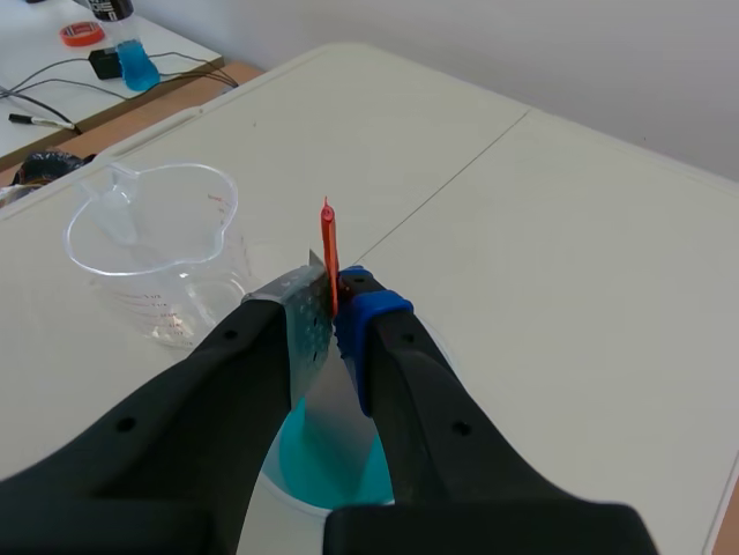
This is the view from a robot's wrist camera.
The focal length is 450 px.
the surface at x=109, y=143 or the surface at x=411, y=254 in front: The surface at x=411, y=254.
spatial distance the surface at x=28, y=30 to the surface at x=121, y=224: 119 centimetres.
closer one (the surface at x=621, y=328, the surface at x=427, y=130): The surface at x=621, y=328.
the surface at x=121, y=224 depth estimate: 28 centimetres.
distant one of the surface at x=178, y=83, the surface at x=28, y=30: The surface at x=28, y=30.
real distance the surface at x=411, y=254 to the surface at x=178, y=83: 83 centimetres.
